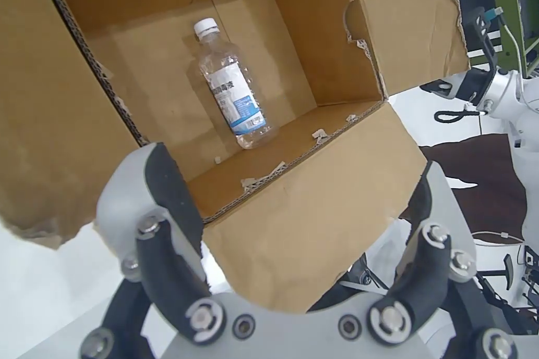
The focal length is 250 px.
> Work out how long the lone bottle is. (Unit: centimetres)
18.4 cm
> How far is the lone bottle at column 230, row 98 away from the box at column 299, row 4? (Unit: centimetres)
18.7 cm
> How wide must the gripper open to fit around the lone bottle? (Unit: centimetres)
5.8 cm
